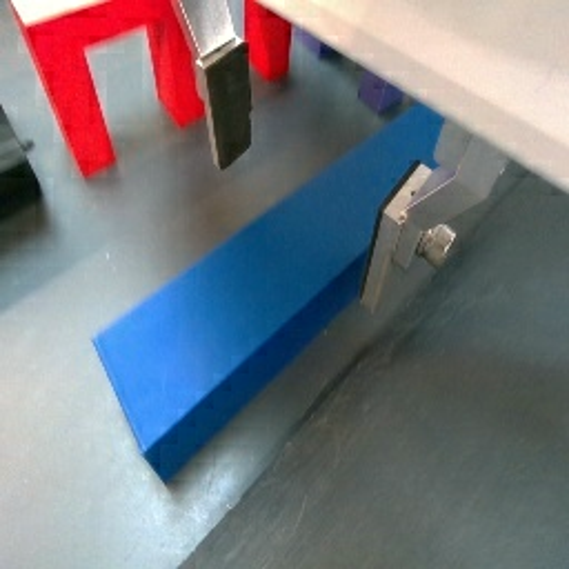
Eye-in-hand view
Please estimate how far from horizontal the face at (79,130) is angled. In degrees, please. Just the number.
89

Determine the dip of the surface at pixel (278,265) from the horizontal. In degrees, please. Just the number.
0

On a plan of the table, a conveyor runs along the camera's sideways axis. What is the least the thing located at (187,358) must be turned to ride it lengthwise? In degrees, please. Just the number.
40

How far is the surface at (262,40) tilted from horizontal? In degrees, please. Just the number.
87

